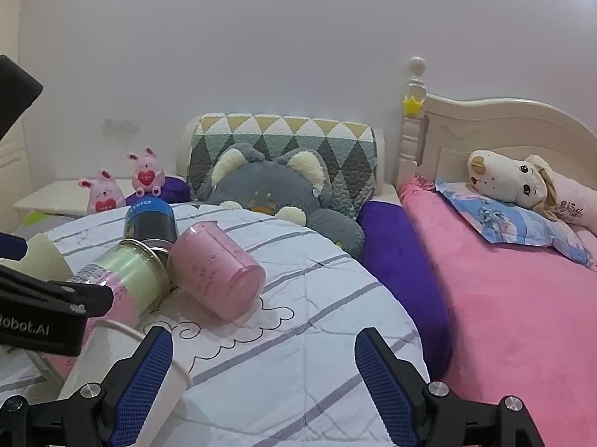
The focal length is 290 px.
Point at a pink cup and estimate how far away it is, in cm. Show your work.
Location: (210, 265)
Opposite edges: (179, 237), (251, 306)
Span in pixels = √((251 - 179)² + (306 - 237)²) = 100 px
Real span ≈ 8.5 cm
Distance = focal length × real span / span in pixels = 290 × 8.5 / 100 = 24.6 cm
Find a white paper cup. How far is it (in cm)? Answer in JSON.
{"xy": [113, 340], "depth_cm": 13.8}
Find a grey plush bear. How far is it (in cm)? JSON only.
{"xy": [290, 186], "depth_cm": 84.0}
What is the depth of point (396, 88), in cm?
87.6
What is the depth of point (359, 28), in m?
0.782
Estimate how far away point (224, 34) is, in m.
0.902
